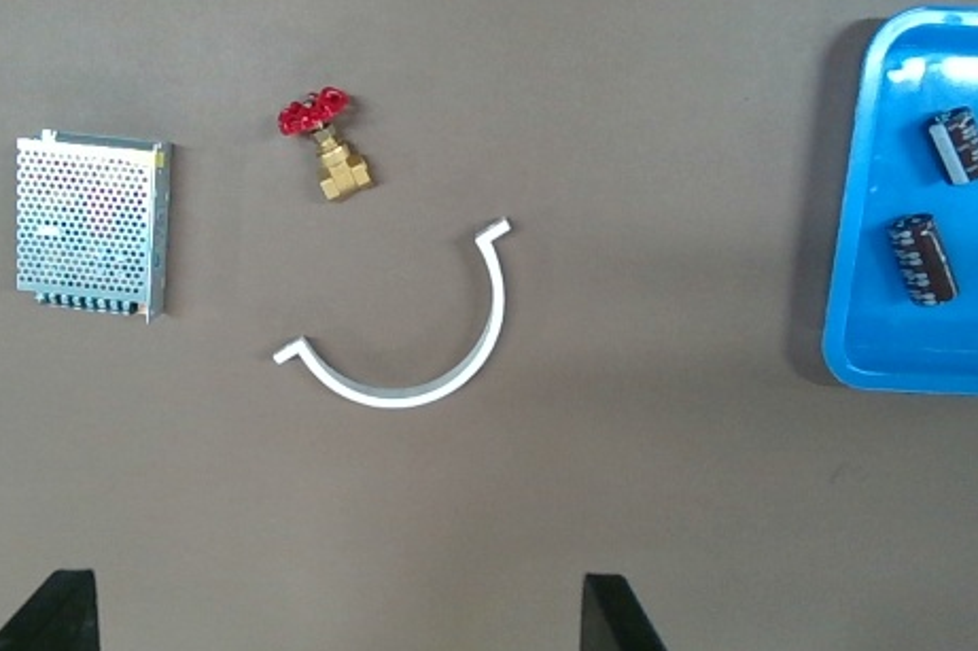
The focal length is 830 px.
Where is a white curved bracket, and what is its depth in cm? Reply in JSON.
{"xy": [429, 393], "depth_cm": 61.4}
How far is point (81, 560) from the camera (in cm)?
68.1
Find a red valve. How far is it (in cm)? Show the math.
Location: (302, 117)
Opposite edges: (281, 127), (349, 95)
Size in pixels = √((349 - 281)² + (127 - 95)²) = 75 px
Real size ≈ 5.1 cm
Distance = focal length × real size / size in pixels = 830 × 5.1 / 75 = 56.4 cm
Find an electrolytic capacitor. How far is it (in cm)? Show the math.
Location: (915, 236)
Opposite edges: (907, 217), (937, 303)
Size in pixels = √((937 - 907)² + (303 - 217)²) = 91 px
Real size ≈ 6.6 cm
Distance = focal length × real size / size in pixels = 830 × 6.6 / 91 = 60.2 cm
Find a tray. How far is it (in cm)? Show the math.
Location: (932, 60)
Opposite edges: (942, 9), (942, 391)
Size in pixels = 391 - 9 = 382 px
Real size ≈ 26.5 cm
Distance = focal length × real size / size in pixels = 830 × 26.5 / 382 = 57.6 cm
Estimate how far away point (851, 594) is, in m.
0.66
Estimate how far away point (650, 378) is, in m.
0.63
